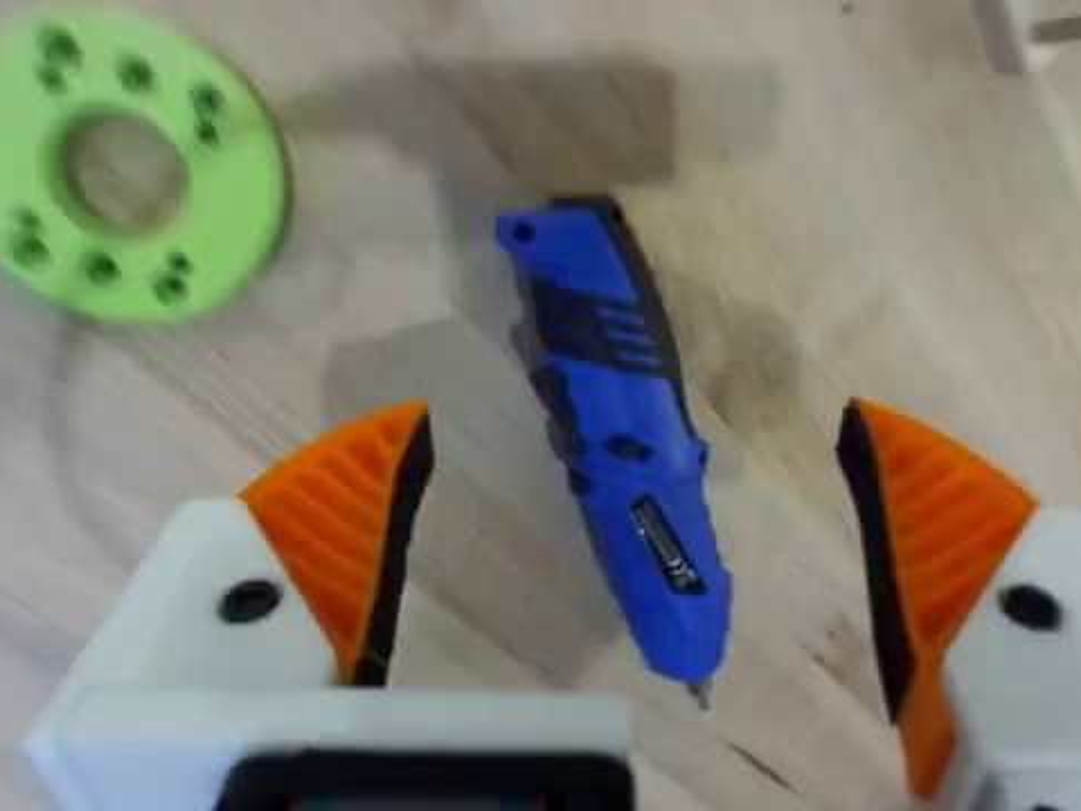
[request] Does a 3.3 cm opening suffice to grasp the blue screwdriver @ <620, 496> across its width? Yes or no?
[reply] no
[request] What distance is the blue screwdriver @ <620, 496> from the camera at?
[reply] 30.5 cm
